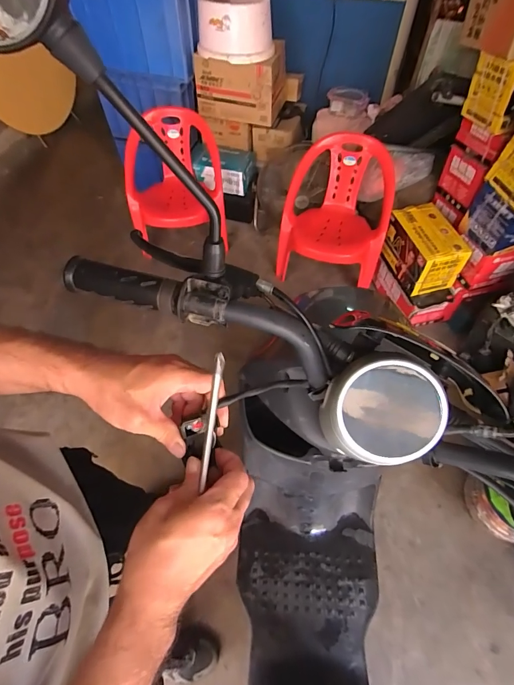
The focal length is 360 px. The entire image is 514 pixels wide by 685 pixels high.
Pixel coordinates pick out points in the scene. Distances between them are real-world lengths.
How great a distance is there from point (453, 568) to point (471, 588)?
6.6 cm

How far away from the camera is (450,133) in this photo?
1659mm

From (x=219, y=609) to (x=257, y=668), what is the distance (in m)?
0.36

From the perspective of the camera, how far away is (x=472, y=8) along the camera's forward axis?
1.25 meters

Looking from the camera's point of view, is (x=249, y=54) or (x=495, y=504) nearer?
(x=495, y=504)

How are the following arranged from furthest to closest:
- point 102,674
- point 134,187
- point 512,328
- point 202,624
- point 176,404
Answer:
point 134,187
point 512,328
point 202,624
point 176,404
point 102,674

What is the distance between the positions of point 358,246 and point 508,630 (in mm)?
1466

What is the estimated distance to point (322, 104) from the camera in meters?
2.03

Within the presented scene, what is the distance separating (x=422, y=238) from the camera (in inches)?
58.71

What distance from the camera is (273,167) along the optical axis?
6.590 feet

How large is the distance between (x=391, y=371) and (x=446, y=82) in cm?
133.9

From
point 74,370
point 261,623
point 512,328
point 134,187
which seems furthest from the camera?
point 134,187

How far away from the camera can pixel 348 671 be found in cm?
80.7

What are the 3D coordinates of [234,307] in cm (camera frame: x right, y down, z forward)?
(-2.1, -3.2, 32.9)

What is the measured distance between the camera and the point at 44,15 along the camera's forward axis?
184 millimetres

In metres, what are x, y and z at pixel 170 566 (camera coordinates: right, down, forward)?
(-0.066, 0.171, 0.273)

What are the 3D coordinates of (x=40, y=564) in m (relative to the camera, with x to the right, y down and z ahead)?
(-0.170, 0.175, 0.282)

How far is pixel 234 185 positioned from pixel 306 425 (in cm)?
178.2

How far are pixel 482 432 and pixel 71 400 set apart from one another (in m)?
1.53

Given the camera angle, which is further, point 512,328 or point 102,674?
point 512,328

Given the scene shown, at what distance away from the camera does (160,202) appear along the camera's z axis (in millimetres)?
1937

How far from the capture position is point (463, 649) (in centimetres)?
108.3
